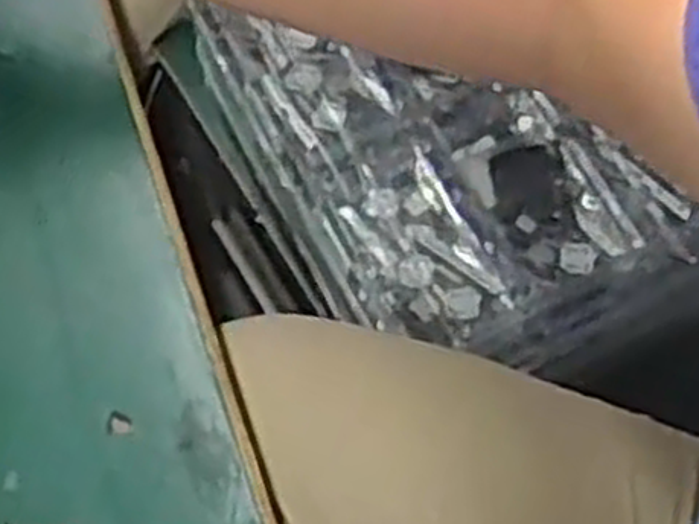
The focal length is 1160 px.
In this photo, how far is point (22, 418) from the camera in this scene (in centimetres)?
44.8

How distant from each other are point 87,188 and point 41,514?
0.14 m

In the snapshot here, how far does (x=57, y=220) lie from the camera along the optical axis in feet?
1.58

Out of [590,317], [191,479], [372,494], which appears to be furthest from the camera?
[590,317]

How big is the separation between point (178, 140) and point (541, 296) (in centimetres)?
49.0

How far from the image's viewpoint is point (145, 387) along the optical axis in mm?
451

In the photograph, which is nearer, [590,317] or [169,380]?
[169,380]

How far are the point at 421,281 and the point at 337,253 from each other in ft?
0.18

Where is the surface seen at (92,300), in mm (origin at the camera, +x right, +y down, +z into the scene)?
(-104, 16, 466)

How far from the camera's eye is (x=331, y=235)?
72.9 centimetres

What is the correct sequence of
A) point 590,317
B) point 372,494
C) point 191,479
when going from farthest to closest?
point 590,317 > point 372,494 > point 191,479

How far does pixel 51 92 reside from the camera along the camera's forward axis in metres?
0.52

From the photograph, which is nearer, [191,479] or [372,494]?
[191,479]

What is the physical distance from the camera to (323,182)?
2.432 feet

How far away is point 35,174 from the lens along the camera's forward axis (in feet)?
1.62

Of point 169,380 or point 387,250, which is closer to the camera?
point 169,380

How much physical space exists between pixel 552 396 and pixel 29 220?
0.29m

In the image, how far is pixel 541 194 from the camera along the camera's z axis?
2.377 ft

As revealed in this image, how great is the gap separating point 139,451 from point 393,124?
35.6 cm

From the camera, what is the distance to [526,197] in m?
0.72

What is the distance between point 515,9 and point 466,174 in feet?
1.06

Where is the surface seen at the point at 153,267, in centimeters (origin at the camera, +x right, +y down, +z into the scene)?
(-8.0, 0.2, 47.2)

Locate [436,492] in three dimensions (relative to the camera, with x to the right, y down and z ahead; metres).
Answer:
(0.043, 0.115, 0.572)
